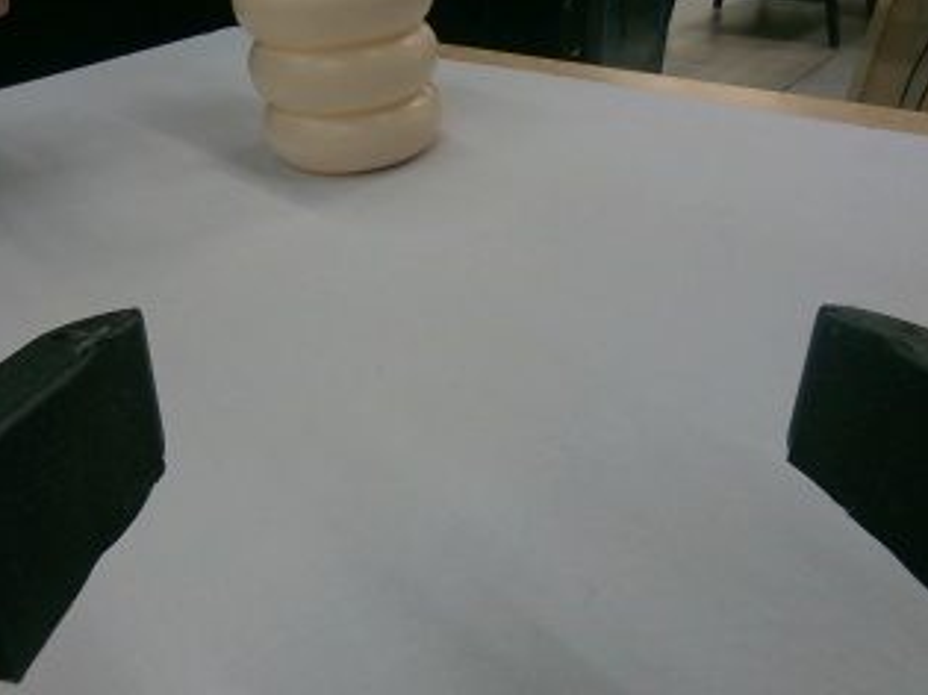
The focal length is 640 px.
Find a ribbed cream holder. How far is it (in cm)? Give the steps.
Position in the image: (346, 48)
Edge pixels: (254, 80), (428, 80)
Apparent span = 428 - 254 = 174 px
True span ≈ 9.0 cm
Depth = focal length · true span / apparent span = 640 · 9.0 / 174 = 33.1 cm
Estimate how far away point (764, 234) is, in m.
0.27
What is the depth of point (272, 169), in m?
0.36
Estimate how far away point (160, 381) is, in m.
0.22
